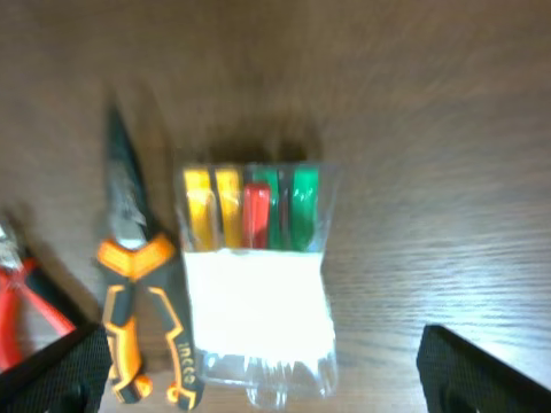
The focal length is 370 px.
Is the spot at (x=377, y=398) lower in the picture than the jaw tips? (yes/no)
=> yes
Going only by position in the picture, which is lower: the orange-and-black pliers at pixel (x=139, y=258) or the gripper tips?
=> the gripper tips
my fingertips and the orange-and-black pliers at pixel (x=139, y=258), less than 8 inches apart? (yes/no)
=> yes
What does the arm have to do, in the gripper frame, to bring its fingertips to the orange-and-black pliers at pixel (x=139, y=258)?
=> 2.3 inches to the left; 1.1 inches down; 3.2 inches forward
